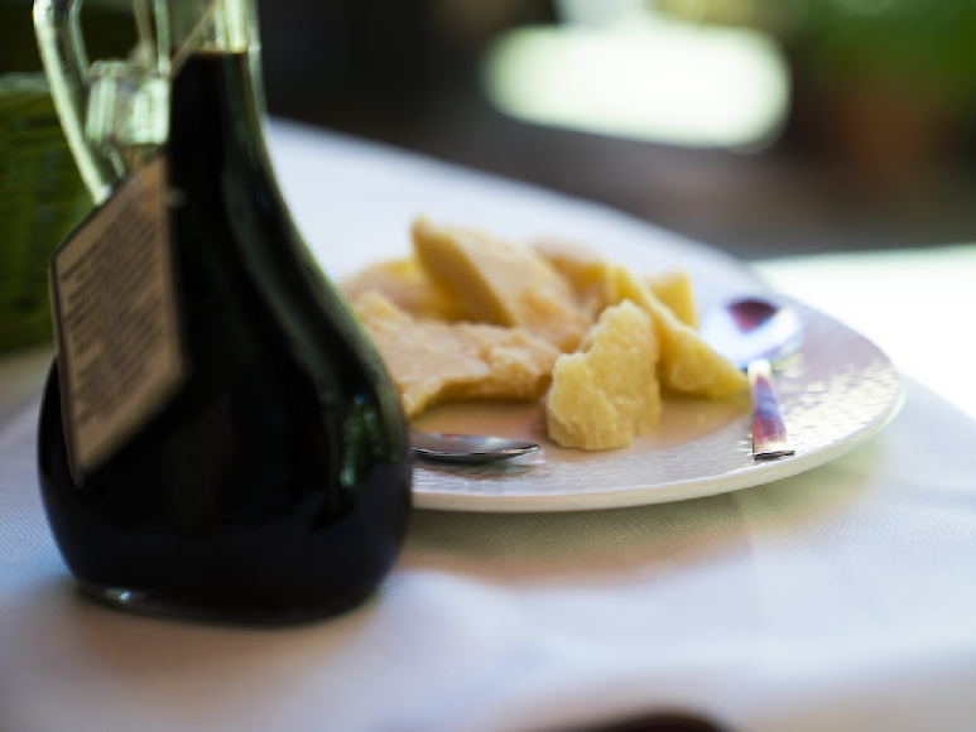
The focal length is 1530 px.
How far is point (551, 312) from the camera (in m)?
0.51
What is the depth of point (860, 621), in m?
0.37
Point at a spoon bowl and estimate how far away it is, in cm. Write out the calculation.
Location: (466, 447)
Endpoints: (409, 444), (541, 448)
Span in the image = sqrt((541 - 409)^2 + (448 - 444)^2) = 132 px
Real span ≈ 3.6 cm
Distance = focal length * real span / span in the image = 1530 * 3.6 / 132 = 41.7 cm
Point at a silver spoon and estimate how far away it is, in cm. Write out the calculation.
Location: (755, 355)
Endpoints: (744, 298), (775, 457)
Span in the image = sqrt((775 - 744)^2 + (457 - 298)^2) = 162 px
Real span ≈ 5.4 cm
Distance = focal length * real span / span in the image = 1530 * 5.4 / 162 = 51.0 cm
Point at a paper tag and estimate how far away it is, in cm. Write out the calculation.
Location: (115, 318)
Endpoints: (80, 482), (140, 164)
Span in the image = sqrt((140 - 80)^2 + (482 - 164)^2) = 324 px
Real span ≈ 7.5 cm
Distance = focal length * real span / span in the image = 1530 * 7.5 / 324 = 35.4 cm
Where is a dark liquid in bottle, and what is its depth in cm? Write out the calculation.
Location: (241, 407)
Endpoints: (241, 58), (241, 619)
Span in the image = 619 - 58 = 561 px
Real span ≈ 12.9 cm
Distance = focal length * real span / span in the image = 1530 * 12.9 / 561 = 35.2 cm
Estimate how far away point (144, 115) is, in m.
0.35
